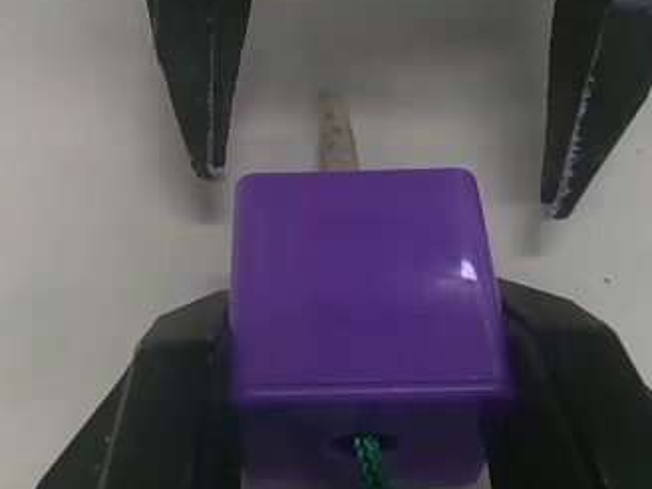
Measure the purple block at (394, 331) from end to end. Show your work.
Real size: about 2.7 cm
Opposite edges: (233, 337), (503, 327)
Size in pixels = sqrt((503 - 233)^2 + (337 - 327)^2) = 270 px
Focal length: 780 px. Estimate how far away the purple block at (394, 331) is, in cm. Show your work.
Depth = focal length * real size / size in pixels = 780 * 2.7 / 270 = 7.8 cm
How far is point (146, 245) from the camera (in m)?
0.117
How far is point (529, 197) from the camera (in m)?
0.119
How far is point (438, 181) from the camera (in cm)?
8.9
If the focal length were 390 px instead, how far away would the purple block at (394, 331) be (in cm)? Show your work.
Depth = focal length * real size / size in pixels = 390 * 2.7 / 270 = 3.9 cm
